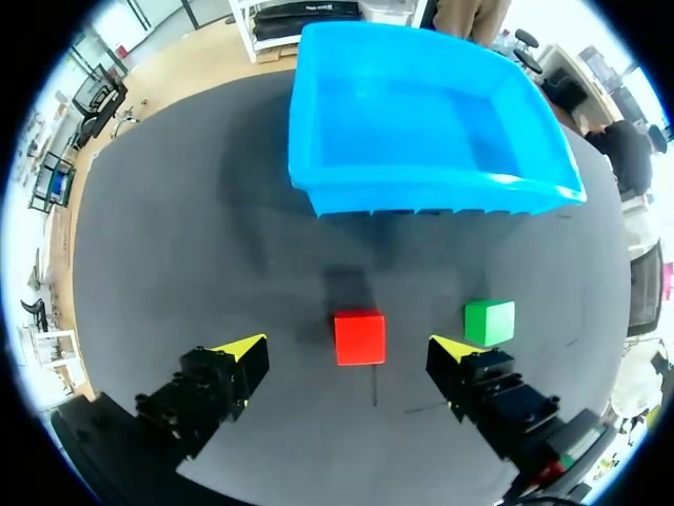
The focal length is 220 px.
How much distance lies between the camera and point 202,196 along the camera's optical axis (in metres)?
0.16

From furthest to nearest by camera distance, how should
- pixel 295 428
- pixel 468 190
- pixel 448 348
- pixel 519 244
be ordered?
pixel 519 244 → pixel 295 428 → pixel 468 190 → pixel 448 348

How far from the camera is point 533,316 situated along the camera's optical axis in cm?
15.4

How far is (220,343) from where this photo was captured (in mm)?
145

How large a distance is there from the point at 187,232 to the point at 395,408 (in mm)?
224

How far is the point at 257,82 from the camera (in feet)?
0.57

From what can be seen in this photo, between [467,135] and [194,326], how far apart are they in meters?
0.30

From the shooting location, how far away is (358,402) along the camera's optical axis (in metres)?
0.14

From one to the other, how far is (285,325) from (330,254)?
6.0 cm

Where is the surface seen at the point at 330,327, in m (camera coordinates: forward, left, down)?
(0.149, 0.012, 0.048)

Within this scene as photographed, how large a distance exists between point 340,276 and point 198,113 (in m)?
0.24

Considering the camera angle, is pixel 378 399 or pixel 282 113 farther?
pixel 282 113

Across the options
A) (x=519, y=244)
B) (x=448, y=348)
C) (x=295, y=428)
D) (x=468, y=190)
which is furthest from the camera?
(x=519, y=244)

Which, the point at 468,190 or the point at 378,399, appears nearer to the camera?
the point at 468,190

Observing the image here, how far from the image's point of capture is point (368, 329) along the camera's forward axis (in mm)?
124

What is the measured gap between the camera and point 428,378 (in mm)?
146

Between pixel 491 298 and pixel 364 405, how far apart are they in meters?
0.13

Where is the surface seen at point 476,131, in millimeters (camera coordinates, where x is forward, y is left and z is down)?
(168, -130, -127)

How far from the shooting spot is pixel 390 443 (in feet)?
0.46

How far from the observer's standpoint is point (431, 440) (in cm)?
13.9

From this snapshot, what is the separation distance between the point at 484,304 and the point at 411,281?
6.1 centimetres

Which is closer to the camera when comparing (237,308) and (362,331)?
(362,331)

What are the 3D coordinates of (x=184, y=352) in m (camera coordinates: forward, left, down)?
(0.140, 0.140, 0.081)
